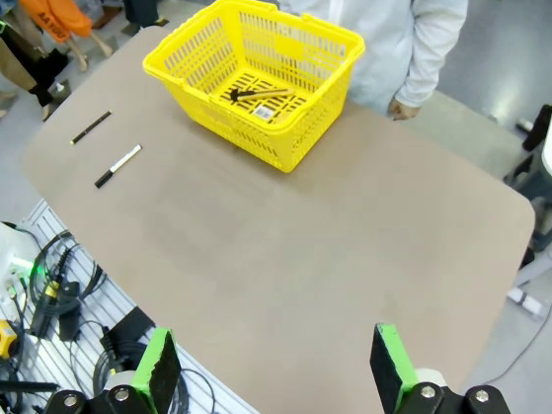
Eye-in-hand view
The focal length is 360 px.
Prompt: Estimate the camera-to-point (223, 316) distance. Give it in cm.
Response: Roughly 61.5 cm

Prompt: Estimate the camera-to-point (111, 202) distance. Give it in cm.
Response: Roughly 73.4 cm

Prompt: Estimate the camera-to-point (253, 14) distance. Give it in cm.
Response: Roughly 63.4 cm

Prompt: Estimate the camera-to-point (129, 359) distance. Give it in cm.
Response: Roughly 62.0 cm

